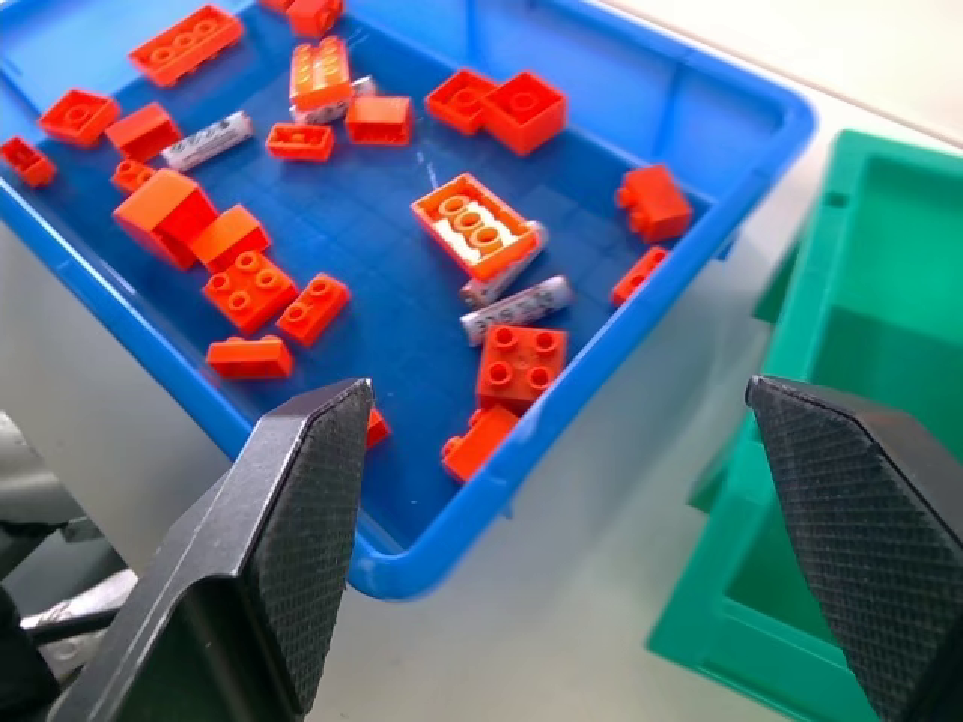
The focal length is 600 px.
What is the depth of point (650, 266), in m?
0.242
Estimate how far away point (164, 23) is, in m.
0.351
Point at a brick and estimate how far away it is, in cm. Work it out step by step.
Pixel: (521, 363)
Endpoints: (516, 412), (526, 329)
Size in the image = sqrt((526 - 516)^2 + (412 - 329)^2) = 84 px
Actual size: about 3.3 cm
Depth = focal length * actual size / size in the image = 600 * 3.3 / 84 = 23.6 cm
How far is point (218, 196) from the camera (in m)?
0.288
